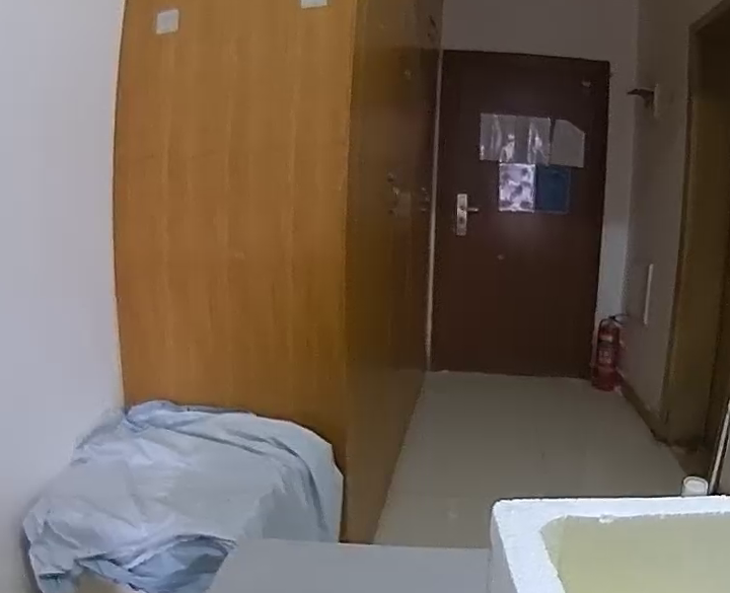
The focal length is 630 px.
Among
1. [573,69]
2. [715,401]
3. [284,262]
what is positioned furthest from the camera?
[573,69]

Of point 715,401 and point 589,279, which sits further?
point 589,279

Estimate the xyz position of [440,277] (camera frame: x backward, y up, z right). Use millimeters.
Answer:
(-3887, 122, 467)

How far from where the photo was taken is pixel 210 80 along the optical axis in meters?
1.373

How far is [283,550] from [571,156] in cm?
357.8

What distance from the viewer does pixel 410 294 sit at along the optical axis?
2768 millimetres

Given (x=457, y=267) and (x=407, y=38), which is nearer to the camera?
(x=407, y=38)

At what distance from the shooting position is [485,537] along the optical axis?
1.902 m

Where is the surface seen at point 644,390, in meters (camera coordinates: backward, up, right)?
(-3.025, -0.465, 1.464)

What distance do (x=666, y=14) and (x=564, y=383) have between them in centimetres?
229.7

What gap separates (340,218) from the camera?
1366mm

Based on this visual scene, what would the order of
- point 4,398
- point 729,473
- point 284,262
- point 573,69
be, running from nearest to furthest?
point 4,398, point 284,262, point 729,473, point 573,69

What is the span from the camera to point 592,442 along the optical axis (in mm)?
2727

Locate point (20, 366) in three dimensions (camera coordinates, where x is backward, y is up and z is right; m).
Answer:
(-1.108, -0.105, -0.691)

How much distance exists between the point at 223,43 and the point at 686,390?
2432mm

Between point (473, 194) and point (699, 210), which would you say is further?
point (473, 194)

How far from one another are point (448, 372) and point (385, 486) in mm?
1793

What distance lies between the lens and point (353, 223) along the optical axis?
1442mm

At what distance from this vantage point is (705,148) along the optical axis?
8.050ft

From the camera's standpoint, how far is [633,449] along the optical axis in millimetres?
2621

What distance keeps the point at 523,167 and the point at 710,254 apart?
1461 millimetres

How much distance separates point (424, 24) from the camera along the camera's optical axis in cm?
277.5

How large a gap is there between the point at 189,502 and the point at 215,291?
519 millimetres
